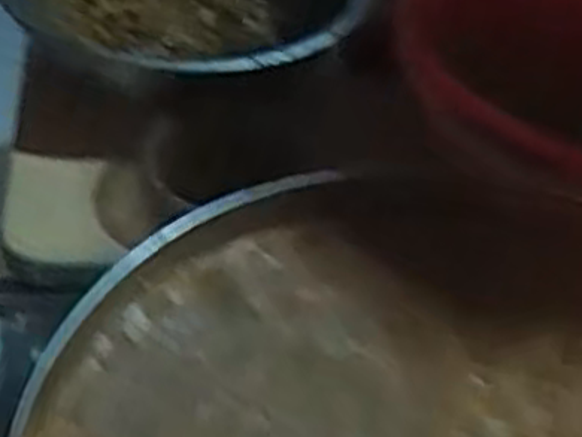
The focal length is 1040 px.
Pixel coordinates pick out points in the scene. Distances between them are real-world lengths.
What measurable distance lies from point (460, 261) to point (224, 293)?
15.4 cm

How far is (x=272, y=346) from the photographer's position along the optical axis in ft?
2.103

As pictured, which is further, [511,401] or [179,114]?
[179,114]

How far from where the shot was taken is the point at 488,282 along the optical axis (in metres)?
0.691

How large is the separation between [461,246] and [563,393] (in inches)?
4.19

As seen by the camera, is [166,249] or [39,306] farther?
[39,306]

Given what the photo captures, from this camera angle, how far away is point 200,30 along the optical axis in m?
0.957

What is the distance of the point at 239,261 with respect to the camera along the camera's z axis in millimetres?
666

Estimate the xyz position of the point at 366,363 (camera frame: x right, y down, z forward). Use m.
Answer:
(0.043, 0.084, 0.642)

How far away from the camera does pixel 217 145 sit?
91.7 centimetres

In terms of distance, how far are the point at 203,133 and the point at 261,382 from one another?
0.338m

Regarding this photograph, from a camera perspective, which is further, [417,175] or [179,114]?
[179,114]

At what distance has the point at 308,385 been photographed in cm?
62.6

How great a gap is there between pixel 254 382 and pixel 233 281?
6.8 centimetres

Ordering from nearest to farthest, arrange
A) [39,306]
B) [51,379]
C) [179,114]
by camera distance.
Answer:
[51,379] < [39,306] < [179,114]

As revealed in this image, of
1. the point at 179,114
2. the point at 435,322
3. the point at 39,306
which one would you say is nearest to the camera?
the point at 435,322

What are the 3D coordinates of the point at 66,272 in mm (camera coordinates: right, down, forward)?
(-173, 42, 800)

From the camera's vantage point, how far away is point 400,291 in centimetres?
68.2

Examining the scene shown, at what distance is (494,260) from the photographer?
0.690 metres

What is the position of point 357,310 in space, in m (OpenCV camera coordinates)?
(0.039, 0.056, 0.666)

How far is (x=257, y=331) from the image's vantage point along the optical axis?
643 millimetres

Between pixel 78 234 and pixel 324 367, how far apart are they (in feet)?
0.903

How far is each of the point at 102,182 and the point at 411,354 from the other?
1.047 ft
